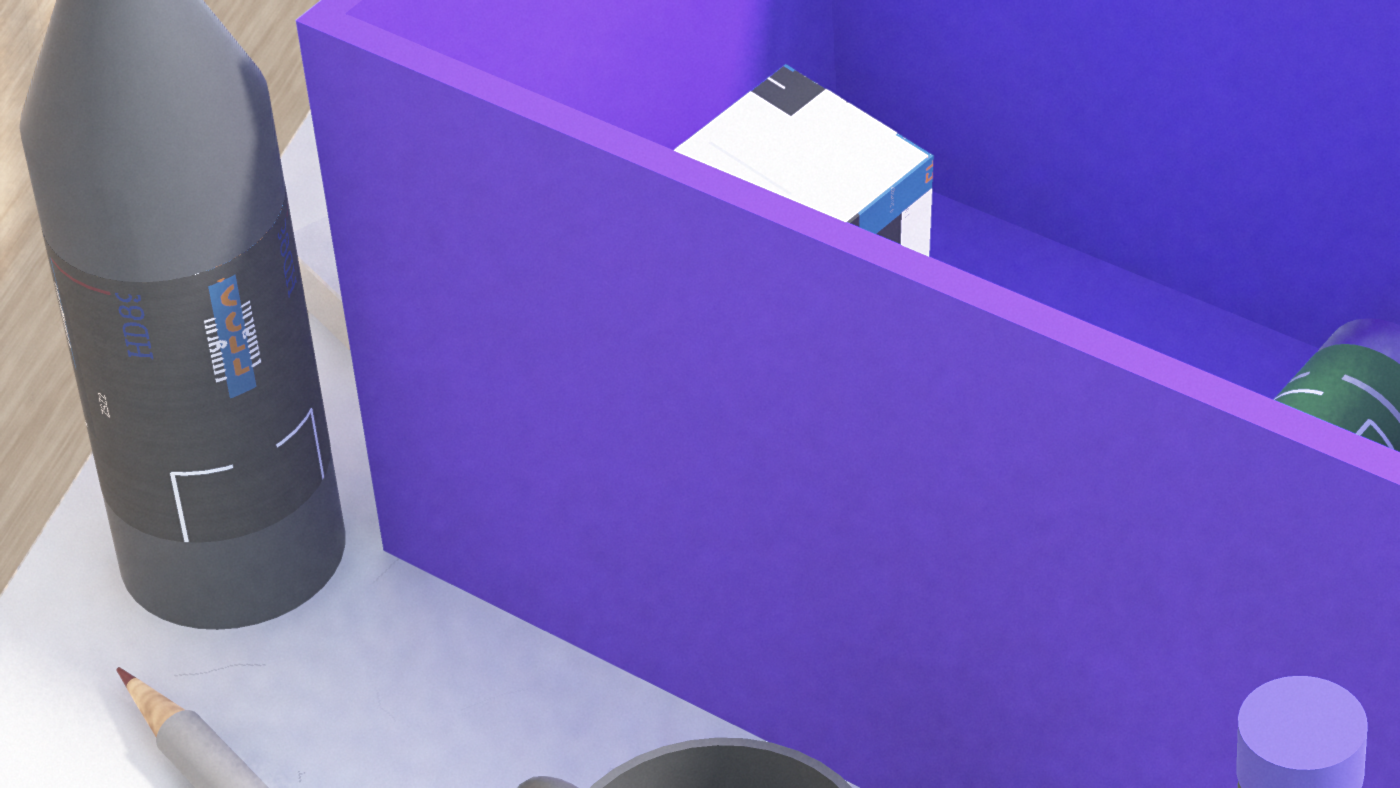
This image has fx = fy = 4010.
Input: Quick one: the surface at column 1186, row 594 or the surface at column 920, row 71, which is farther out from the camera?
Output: The surface at column 920, row 71, I'd say.
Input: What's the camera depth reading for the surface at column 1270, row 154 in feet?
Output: Roughly 4.4 ft.
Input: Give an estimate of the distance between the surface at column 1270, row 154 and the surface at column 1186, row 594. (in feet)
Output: Just about 0.9 ft.
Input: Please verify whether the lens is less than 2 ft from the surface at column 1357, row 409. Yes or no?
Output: No
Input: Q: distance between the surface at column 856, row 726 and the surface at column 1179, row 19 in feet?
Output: approx 0.9 ft
